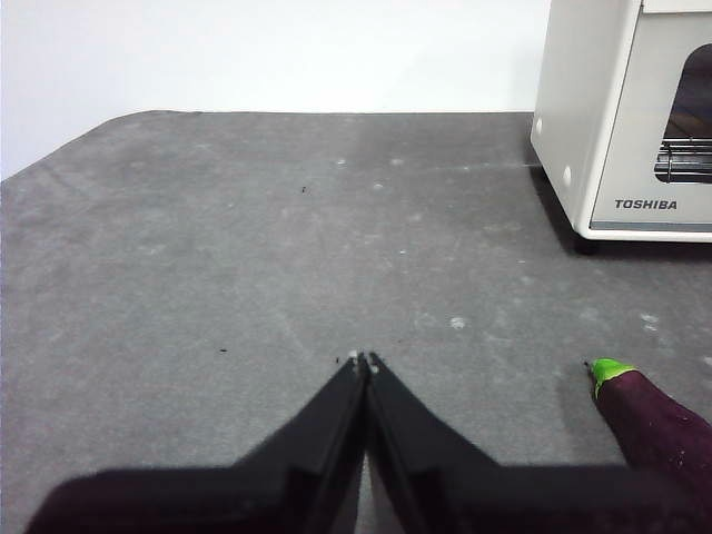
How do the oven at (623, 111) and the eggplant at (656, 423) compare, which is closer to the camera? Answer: the eggplant
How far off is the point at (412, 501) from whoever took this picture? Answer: about 7.1 centimeters
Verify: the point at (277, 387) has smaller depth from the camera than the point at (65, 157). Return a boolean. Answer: true
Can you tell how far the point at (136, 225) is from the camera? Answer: about 46.0 centimeters
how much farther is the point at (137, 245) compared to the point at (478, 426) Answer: about 16.7 centimeters
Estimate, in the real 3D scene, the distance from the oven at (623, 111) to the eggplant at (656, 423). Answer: about 19.4 centimeters
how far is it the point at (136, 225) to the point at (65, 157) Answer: about 24.5 centimeters
